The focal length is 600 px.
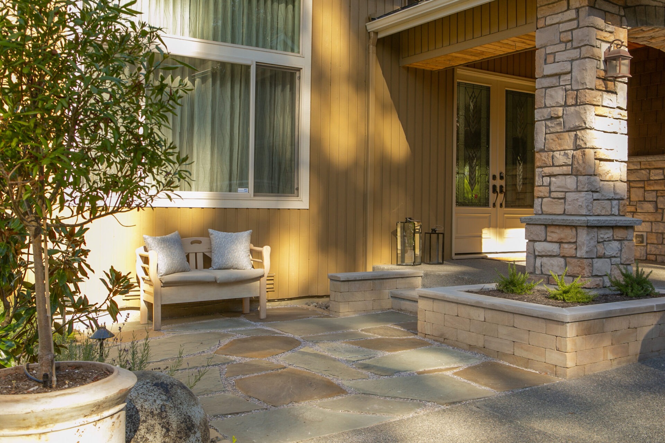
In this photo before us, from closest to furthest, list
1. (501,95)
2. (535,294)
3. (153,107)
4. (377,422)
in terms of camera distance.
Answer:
1. (153,107)
2. (377,422)
3. (535,294)
4. (501,95)

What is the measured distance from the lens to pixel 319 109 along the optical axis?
21.8 feet

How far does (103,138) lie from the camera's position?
1847 millimetres

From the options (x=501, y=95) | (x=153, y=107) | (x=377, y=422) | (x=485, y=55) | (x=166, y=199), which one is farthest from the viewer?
(x=501, y=95)

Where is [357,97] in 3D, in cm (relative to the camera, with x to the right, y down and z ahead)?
(29, -144, 697)

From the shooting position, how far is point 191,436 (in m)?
2.29

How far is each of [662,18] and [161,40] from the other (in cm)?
482

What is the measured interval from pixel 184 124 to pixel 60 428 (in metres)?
4.58

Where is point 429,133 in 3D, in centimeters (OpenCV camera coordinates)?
(122, -112, 755)

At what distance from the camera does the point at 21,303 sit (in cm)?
232

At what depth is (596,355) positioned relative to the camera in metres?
3.95

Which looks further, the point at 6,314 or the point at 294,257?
the point at 294,257

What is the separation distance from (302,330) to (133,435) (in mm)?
3083

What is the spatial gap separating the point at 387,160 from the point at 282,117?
1.44m

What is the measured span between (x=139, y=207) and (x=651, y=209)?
23.5 feet

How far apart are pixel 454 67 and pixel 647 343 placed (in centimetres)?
435

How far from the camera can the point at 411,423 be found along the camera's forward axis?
2986mm

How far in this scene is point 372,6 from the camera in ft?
23.2

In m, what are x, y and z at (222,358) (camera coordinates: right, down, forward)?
(-0.77, 0.96, 4.18)

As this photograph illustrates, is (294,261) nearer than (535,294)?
No

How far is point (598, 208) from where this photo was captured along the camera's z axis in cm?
473

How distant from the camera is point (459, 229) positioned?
7.82 metres

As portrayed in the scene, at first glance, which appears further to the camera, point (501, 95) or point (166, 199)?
point (501, 95)
